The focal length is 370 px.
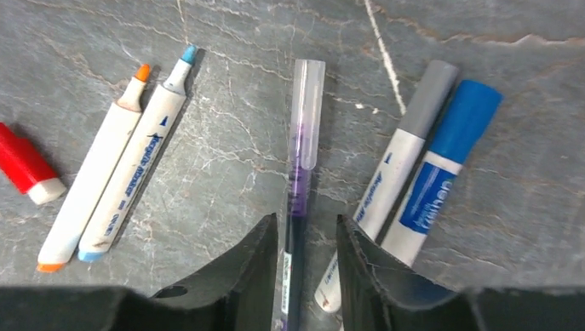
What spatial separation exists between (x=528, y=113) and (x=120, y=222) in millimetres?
187

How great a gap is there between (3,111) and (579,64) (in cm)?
25.4

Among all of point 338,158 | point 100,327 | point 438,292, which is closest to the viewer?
point 100,327

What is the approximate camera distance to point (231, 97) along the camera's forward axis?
0.537 feet

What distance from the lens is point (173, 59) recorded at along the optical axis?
0.540 ft

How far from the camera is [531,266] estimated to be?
15.6 cm

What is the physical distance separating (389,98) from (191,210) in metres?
0.103

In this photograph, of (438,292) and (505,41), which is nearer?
(438,292)

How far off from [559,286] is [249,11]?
0.182 m

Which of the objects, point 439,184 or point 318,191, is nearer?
point 439,184

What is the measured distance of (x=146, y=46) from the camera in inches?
6.51

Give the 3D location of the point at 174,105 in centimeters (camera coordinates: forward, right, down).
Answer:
(16.0, -5.0, -2.6)

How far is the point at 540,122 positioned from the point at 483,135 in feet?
0.076

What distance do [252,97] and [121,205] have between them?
7.8 cm

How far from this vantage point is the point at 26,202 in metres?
0.187

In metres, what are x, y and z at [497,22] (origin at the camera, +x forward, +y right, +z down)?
(0.144, 0.082, -0.057)

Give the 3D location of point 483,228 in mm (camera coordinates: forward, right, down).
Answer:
(157, 84, 28)

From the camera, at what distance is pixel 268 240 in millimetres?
116

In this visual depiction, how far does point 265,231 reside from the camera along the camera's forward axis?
0.387 feet

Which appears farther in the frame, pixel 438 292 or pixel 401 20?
pixel 401 20

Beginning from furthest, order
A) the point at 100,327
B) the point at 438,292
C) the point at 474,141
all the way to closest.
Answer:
the point at 474,141 > the point at 438,292 > the point at 100,327

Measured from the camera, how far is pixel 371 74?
0.504ft

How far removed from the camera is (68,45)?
0.559 feet
